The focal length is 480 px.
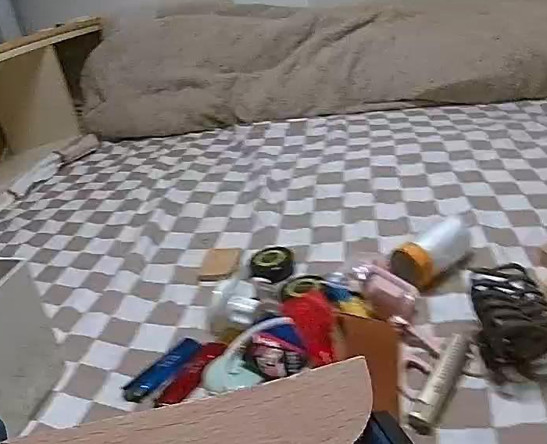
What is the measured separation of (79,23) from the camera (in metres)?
1.14

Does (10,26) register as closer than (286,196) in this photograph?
No

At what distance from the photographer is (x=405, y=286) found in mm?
367

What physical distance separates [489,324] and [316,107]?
0.74 meters

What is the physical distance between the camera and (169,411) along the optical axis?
3.84 inches

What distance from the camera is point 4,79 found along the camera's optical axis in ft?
3.51

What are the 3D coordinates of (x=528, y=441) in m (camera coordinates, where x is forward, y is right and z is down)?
(0.251, 0.168, 0.128)

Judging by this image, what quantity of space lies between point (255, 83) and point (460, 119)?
43.5 centimetres

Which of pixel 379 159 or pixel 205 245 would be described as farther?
pixel 379 159

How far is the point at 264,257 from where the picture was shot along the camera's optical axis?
20.01 inches

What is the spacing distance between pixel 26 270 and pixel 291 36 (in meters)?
0.85

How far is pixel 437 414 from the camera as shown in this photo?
0.931ft

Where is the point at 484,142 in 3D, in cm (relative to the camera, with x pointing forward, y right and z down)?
(70.4, 33.4, -13.0)

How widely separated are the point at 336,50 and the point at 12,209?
28.65 inches

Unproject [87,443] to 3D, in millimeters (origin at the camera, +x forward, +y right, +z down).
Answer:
(88, -38, 47)

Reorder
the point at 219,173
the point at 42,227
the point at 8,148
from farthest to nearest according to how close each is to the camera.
the point at 8,148, the point at 219,173, the point at 42,227

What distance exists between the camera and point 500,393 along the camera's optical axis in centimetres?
29.3

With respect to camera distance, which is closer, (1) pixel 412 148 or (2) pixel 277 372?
(2) pixel 277 372

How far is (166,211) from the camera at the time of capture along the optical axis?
2.248ft

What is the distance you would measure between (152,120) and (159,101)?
0.05 metres

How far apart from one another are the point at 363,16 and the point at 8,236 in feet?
2.83

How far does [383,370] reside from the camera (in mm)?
317

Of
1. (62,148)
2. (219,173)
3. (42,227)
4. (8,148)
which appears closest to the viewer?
(42,227)
